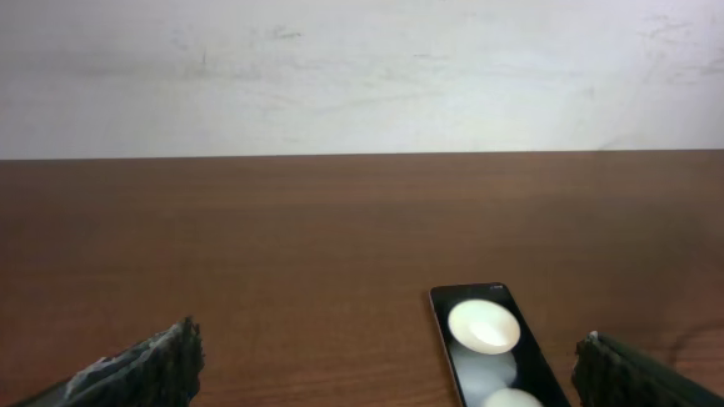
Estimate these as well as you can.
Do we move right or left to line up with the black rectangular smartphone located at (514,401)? Right.
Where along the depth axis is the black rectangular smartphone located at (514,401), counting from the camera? It's roughly 0.27 m from the lens.
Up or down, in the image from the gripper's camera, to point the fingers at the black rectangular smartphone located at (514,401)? The gripper should go down.
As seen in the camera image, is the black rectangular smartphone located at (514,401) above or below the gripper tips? The black rectangular smartphone located at (514,401) appears below the gripper tips in the camera image.
